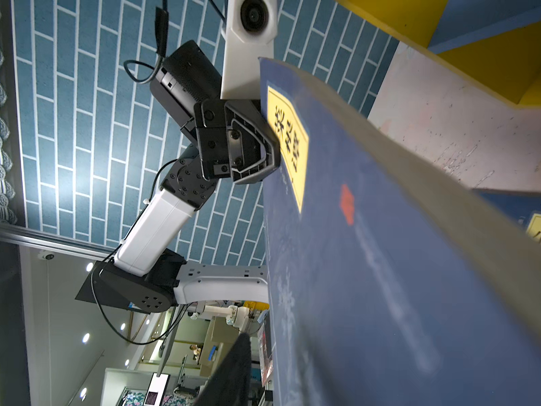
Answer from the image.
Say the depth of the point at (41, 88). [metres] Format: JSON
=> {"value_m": 0.618}
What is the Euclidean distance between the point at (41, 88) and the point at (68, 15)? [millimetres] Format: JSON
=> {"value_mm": 170}
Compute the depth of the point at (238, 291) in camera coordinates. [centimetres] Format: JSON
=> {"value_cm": 43.3}
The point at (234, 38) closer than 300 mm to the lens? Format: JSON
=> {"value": true}
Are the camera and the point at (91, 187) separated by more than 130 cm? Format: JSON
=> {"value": false}
